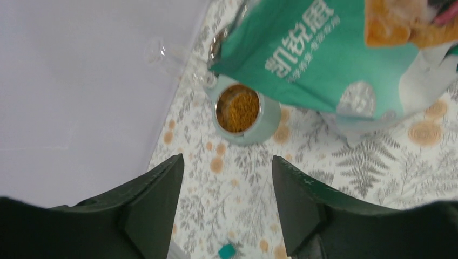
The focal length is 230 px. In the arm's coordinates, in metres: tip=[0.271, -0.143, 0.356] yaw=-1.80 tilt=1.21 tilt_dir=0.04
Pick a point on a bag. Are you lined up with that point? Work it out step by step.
Bag: at (345, 59)
Where the gripper would land if lowered vertically: (335, 180)
Gap right in the image ≈ 0.068 m
Gap up in the image ≈ 0.089 m
Image right, in the arm's axes = (cos(yaw), sin(yaw)) = (cos(-1.80), sin(-1.80)) = (-0.227, -0.974)
Image up, in the arm's axes = (-sin(yaw), cos(yaw)) = (0.974, -0.227)
Move = gap right × image right + gap up × image up = 0.068 × (-0.227, -0.974) + 0.089 × (0.974, -0.227) = (0.071, -0.086) m
New position = tip + move = (0.271, -0.143) + (0.071, -0.086) = (0.342, -0.229) m
Length of the move = √(0.071² + (-0.086)²) = 0.112 m
Lined up (within 0.02 m)? 0.112 ≥ 0.02, so no
